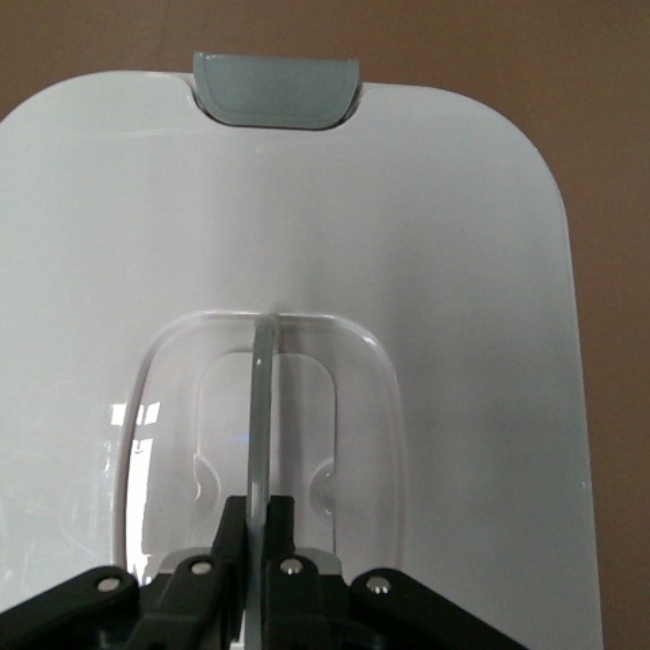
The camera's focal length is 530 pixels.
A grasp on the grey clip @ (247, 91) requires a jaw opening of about 26 mm.
